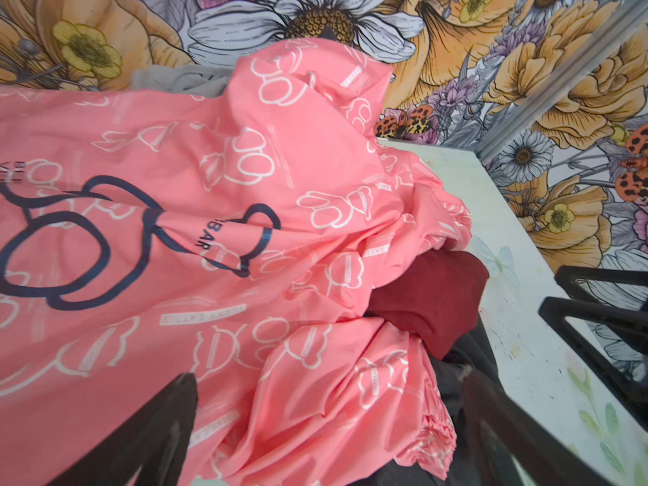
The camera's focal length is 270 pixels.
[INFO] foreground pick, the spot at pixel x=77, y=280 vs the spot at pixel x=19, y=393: spot at pixel x=19, y=393
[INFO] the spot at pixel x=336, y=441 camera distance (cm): 16.3
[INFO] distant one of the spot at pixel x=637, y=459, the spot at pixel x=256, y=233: spot at pixel x=637, y=459
